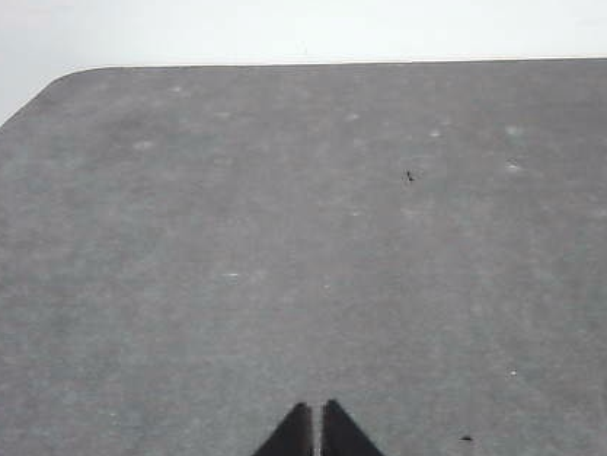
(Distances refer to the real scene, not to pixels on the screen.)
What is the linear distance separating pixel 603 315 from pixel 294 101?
0.37 m

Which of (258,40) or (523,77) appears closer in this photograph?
(523,77)

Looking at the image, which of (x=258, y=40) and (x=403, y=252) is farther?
(x=258, y=40)

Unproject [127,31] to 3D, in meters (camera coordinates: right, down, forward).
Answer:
(-0.178, -0.199, 0.689)

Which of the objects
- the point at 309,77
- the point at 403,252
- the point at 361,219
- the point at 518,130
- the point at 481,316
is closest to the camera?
the point at 481,316

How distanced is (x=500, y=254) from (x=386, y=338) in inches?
4.07

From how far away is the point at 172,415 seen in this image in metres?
0.28

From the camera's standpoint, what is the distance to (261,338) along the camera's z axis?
323mm

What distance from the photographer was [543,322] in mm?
325

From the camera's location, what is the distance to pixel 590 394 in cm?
28.2

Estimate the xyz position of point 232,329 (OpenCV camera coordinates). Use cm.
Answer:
(-3.6, 5.1, 32.9)

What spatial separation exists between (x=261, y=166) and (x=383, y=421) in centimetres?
26.2

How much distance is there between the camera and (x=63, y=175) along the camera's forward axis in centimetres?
49.2

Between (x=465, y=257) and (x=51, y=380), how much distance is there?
0.748 ft

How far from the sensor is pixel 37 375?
306 millimetres

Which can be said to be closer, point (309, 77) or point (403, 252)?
point (403, 252)

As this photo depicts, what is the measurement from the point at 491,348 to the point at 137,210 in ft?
0.82

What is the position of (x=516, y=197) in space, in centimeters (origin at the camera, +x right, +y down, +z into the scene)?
(14.1, -2.0, 43.9)

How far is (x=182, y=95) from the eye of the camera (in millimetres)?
642

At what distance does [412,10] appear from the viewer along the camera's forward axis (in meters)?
0.67

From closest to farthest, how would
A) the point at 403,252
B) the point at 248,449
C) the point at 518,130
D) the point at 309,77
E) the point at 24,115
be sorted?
the point at 248,449 → the point at 403,252 → the point at 518,130 → the point at 24,115 → the point at 309,77

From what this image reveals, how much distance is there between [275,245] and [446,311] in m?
0.11

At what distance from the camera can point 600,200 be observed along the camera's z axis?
43.1cm
